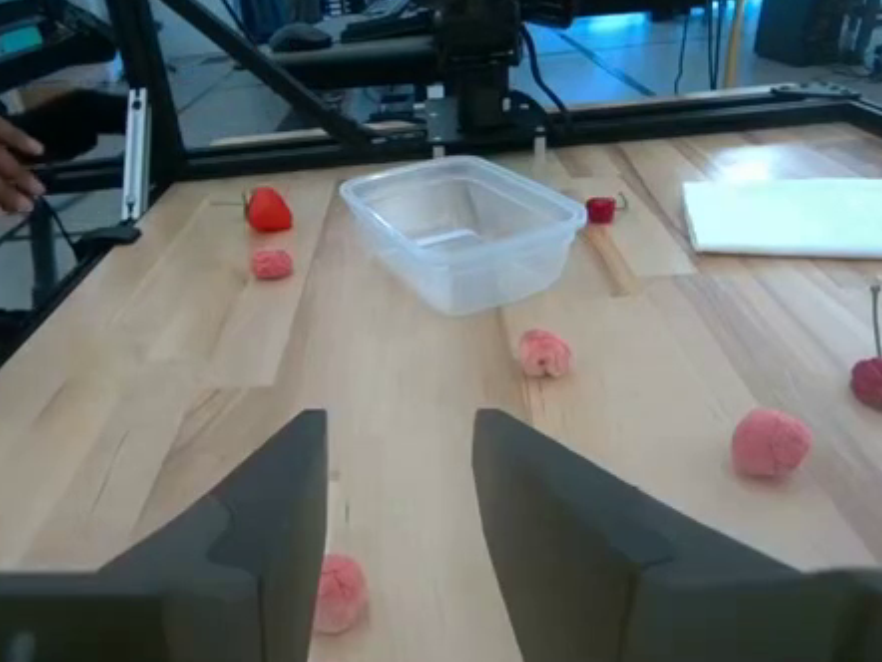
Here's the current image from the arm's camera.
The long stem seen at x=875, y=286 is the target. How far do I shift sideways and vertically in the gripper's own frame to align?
12.1 inches to the right, 2.4 inches down
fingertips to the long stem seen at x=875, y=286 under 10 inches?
no
